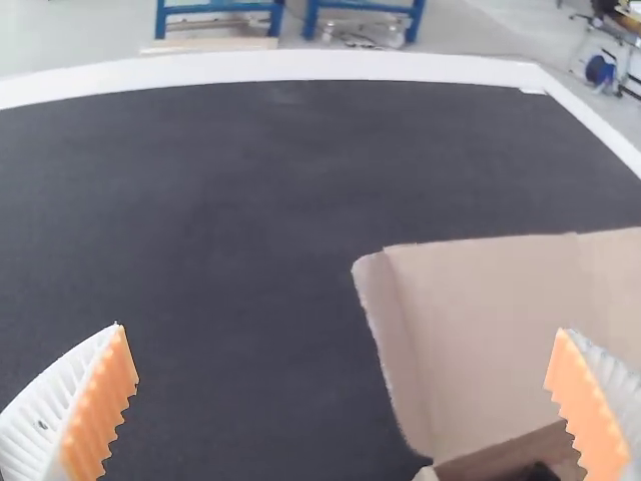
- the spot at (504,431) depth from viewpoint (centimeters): 28.2
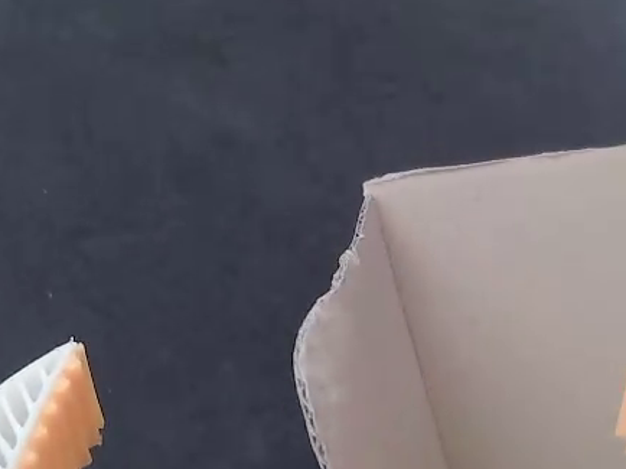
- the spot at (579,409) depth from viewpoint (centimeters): 17.9
